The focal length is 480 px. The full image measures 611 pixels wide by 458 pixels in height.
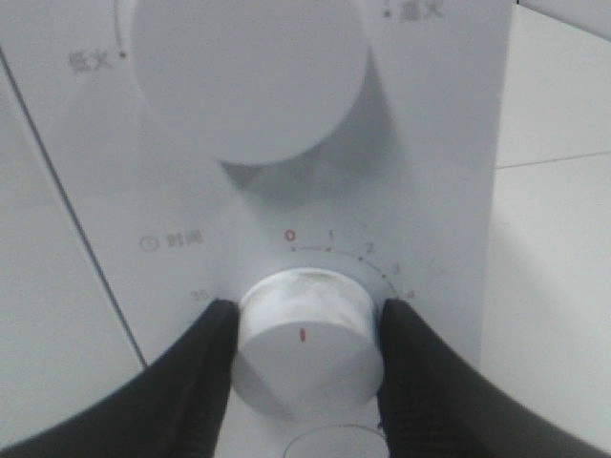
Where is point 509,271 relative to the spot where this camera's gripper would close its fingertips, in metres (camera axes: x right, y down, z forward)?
(0.108, 0.000, 0.134)

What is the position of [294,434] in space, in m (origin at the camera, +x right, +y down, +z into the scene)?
(-0.003, 0.060, 0.130)

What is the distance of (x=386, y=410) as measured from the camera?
0.363 ft

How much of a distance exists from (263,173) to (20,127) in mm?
43

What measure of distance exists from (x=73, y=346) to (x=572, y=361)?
7.55 inches

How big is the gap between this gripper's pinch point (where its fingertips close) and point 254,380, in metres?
0.023

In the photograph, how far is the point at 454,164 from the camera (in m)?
0.101

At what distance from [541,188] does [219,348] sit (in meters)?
0.284

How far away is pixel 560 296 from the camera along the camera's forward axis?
0.767 feet

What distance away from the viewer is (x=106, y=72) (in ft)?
0.268

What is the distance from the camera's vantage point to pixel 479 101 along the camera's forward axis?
94mm

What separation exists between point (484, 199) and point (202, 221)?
0.061 metres

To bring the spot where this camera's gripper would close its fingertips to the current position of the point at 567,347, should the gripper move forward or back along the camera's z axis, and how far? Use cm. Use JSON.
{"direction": "forward", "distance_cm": 8.8}

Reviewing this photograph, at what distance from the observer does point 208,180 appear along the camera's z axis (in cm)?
9.2

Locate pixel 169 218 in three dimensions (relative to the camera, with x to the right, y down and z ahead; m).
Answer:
(-0.027, 0.001, 0.096)

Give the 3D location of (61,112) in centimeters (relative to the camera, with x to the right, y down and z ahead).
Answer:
(-4.2, -1.7, 8.4)

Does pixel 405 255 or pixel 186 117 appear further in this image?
pixel 405 255

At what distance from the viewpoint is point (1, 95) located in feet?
0.271

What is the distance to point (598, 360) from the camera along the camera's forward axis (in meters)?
0.200

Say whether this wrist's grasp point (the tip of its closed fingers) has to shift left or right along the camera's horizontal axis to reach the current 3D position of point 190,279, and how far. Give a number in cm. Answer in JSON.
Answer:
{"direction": "left", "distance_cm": 2.5}

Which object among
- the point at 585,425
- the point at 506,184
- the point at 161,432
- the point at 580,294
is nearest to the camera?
the point at 161,432

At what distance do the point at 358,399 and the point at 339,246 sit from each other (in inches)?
1.33

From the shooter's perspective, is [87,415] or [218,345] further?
[218,345]

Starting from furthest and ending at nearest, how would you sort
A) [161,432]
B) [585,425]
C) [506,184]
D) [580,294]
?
[506,184]
[580,294]
[585,425]
[161,432]

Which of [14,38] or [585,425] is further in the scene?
[585,425]

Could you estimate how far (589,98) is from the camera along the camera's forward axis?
16.48 inches
